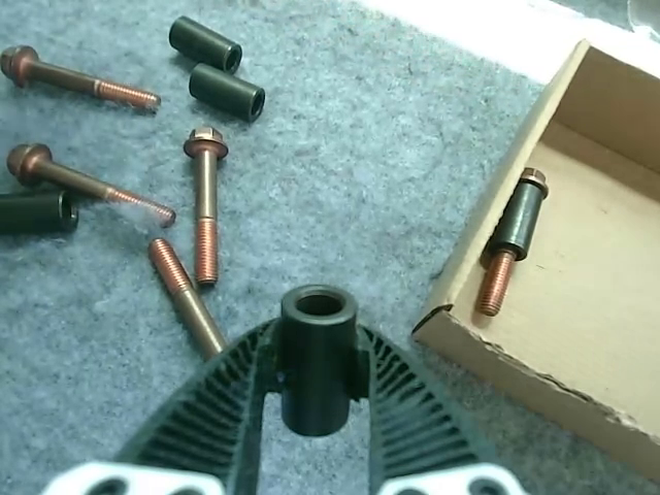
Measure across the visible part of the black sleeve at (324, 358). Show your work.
Real size ≈ 1.9 cm
Edges: (279, 363), (357, 356)
Size in pixels = sqrt((357 - 279)^2 + (363 - 356)^2) = 78 px
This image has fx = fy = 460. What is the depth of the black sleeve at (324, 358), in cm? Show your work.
Depth = focal length * real size / size in pixels = 460 * 1.9 / 78 = 11.2 cm
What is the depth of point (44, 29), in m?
0.251
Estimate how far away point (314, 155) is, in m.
0.236
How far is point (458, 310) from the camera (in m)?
0.210
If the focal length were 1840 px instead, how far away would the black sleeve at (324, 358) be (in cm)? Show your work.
Depth = focal length * real size / size in pixels = 1840 * 1.9 / 78 = 44.8 cm
